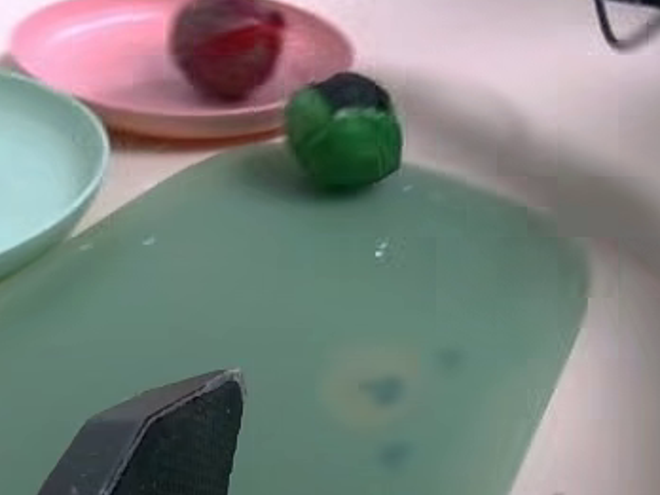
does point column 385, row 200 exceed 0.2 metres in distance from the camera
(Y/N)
Y
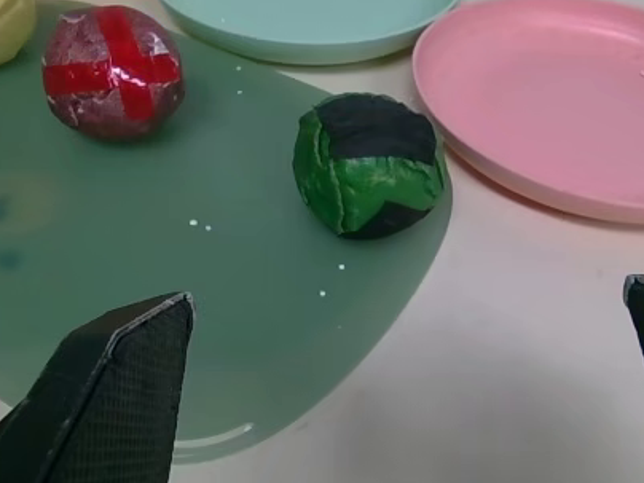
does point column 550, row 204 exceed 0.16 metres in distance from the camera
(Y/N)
Y
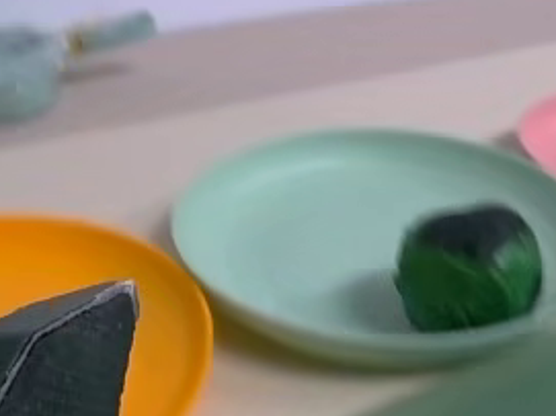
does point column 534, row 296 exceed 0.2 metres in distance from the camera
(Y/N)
Y
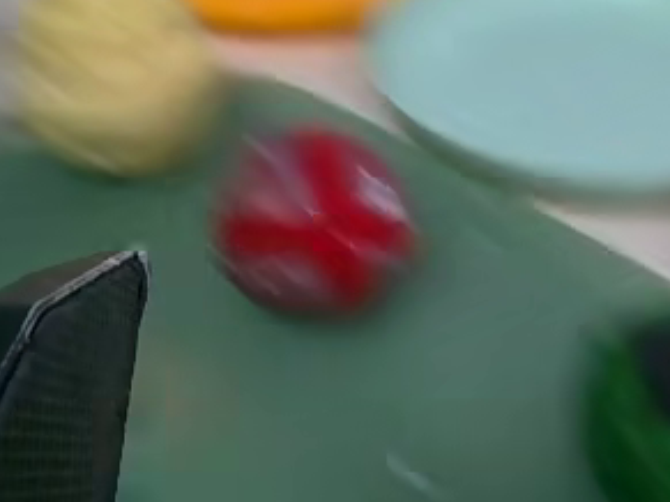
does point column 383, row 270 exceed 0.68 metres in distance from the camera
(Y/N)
N
